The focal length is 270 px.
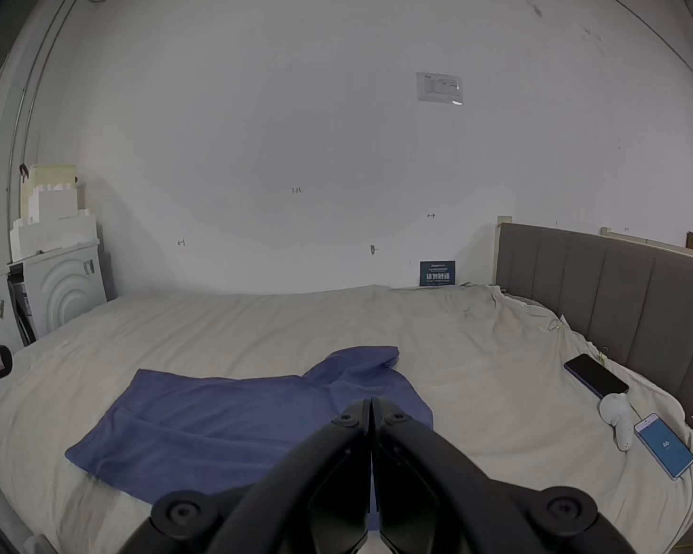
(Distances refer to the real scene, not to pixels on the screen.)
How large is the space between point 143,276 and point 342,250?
118.0 centimetres

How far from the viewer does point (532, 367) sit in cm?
48.5

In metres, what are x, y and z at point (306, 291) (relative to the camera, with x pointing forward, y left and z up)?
(1.273, 0.191, -0.069)

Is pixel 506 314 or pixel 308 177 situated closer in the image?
pixel 506 314

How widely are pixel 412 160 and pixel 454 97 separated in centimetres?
40.1

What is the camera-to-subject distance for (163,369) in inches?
21.88

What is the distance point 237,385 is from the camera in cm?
51.0

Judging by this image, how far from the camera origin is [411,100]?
104.8cm

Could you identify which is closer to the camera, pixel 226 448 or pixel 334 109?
pixel 226 448

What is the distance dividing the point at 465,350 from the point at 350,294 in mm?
604

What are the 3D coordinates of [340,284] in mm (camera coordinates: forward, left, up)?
(1258, 30, -33)

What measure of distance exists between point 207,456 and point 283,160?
3.762 ft

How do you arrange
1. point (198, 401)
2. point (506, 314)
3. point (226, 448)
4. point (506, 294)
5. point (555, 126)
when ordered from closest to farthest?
point (226, 448) → point (198, 401) → point (506, 314) → point (506, 294) → point (555, 126)

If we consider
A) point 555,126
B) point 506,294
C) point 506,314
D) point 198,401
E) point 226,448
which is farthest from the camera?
point 555,126

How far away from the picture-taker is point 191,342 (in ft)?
2.33

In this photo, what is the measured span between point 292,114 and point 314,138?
16.7 cm

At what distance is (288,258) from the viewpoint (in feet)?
4.07

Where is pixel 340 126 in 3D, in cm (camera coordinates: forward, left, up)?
(109.6, 4.0, 67.7)

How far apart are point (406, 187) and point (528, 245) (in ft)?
1.91

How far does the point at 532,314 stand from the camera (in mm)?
707

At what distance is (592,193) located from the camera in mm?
1069

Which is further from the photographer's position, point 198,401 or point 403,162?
point 403,162

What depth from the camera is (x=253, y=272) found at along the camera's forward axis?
126.2 centimetres
